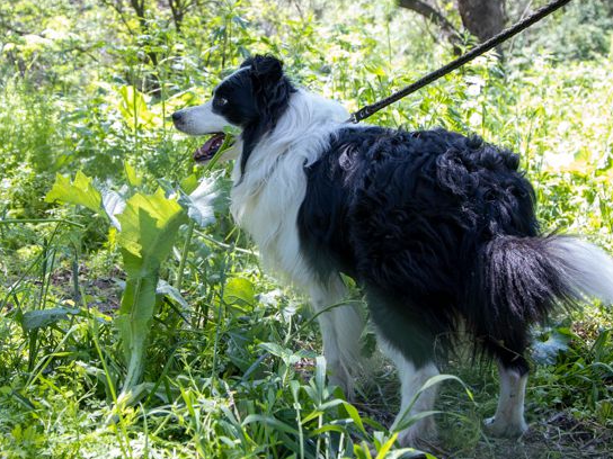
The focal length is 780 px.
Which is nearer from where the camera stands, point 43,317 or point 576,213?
point 43,317

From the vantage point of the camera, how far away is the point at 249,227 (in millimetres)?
3355

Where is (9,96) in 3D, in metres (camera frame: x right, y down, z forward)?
(-2.46, -1.11, 6.39)

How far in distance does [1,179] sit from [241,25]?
2.00m

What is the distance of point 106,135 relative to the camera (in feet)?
16.5

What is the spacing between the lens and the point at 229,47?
5.24 m

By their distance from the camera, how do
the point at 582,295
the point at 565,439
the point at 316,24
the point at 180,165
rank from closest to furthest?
the point at 582,295
the point at 565,439
the point at 180,165
the point at 316,24

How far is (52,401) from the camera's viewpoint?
2328 mm

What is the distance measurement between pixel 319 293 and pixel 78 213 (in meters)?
1.90

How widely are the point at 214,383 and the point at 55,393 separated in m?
0.57

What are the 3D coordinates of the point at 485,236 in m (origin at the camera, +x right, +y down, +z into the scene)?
(0.58, 0.02, 2.54)

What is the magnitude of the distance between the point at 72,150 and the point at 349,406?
373cm

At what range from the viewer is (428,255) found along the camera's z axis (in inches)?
102

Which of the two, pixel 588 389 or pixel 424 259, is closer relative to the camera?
pixel 424 259

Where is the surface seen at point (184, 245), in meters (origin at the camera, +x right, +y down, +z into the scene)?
(-0.49, 0.07, 3.14)

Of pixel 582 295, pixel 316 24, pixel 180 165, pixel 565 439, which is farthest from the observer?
pixel 316 24

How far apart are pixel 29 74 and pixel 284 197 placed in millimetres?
4728

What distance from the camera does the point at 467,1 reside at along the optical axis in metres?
9.13

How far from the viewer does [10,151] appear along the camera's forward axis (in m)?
5.64

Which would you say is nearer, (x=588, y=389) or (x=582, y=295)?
(x=582, y=295)

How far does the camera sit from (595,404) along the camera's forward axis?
9.92ft

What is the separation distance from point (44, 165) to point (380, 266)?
12.0 ft

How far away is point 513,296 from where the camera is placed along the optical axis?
7.90 feet
